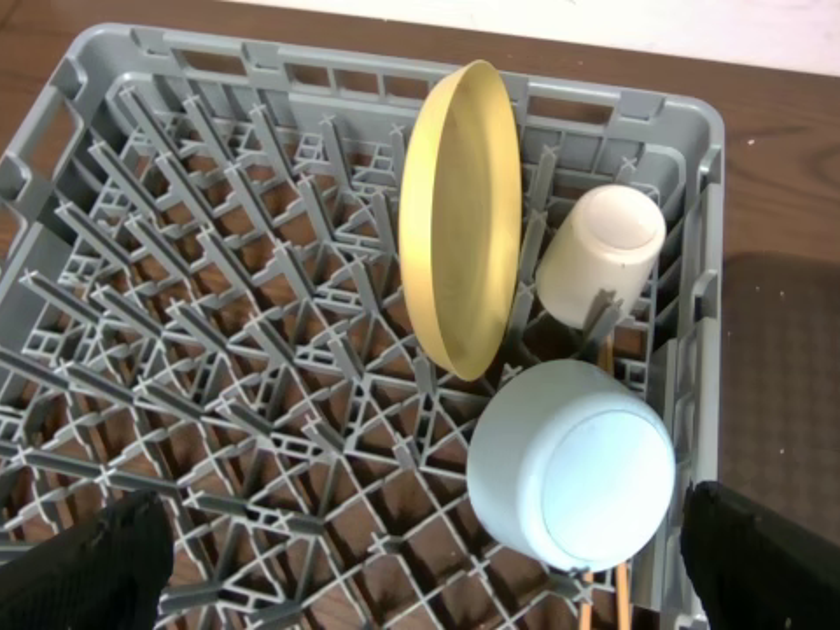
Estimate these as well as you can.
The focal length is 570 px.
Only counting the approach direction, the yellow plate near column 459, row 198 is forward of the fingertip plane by 29.8 cm.
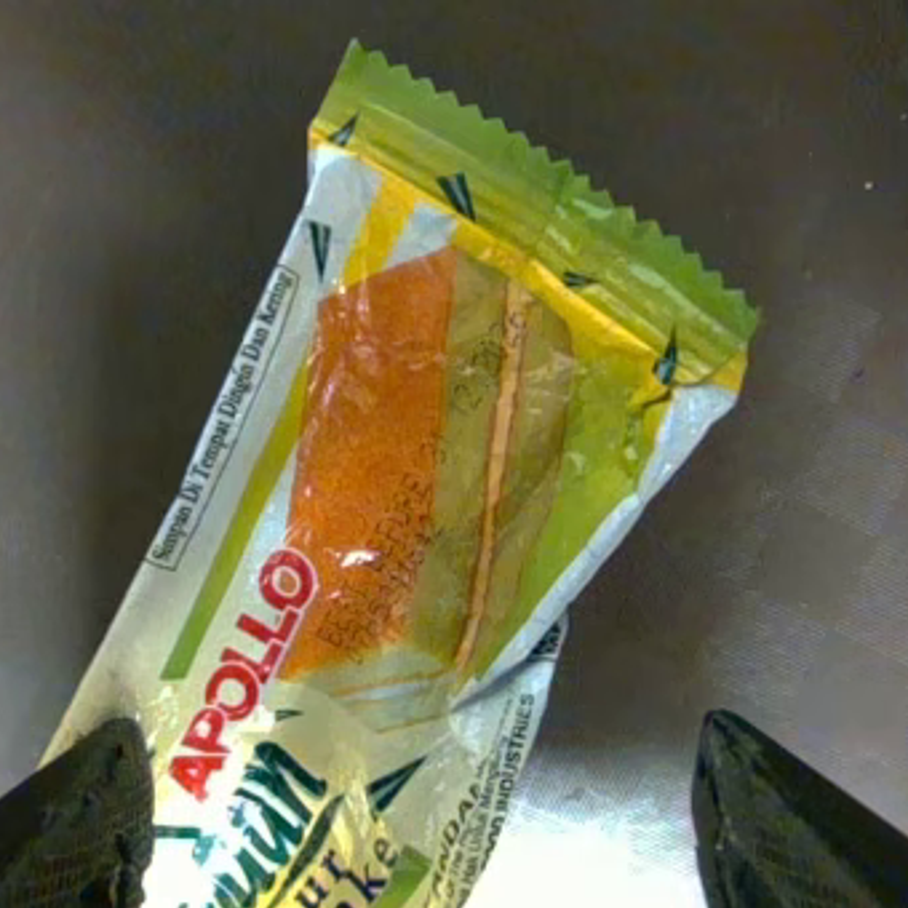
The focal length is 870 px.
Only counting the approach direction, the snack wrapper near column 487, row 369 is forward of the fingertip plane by 1.3 cm.
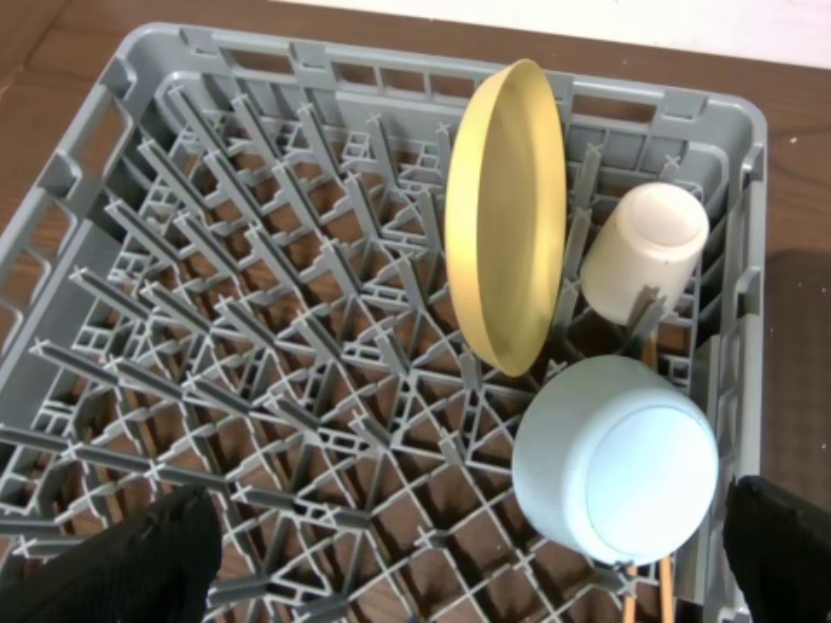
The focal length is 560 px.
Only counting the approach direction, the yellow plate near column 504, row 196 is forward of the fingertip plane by 29.7 cm.
